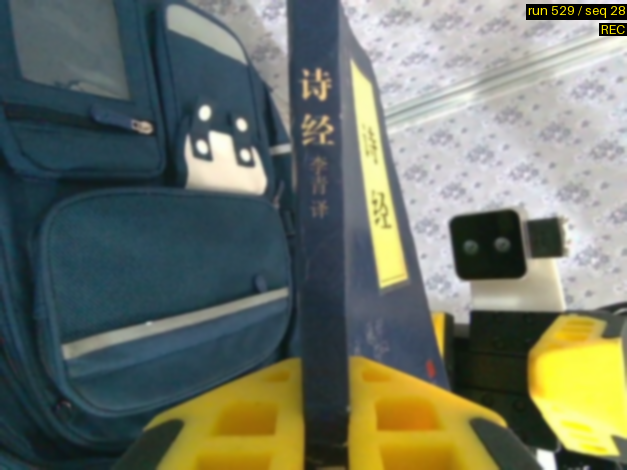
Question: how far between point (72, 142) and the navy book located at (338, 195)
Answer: About 26 centimetres.

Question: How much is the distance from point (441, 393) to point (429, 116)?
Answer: I get 80 centimetres.

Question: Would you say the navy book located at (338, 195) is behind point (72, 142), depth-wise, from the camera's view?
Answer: No

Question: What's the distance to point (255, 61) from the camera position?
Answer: 61 centimetres.

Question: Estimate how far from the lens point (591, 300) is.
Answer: Roughly 68 centimetres from the viewpoint.

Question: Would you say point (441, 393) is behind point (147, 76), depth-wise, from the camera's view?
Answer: No

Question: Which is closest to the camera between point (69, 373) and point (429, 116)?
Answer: Point (69, 373) is the nearer one.

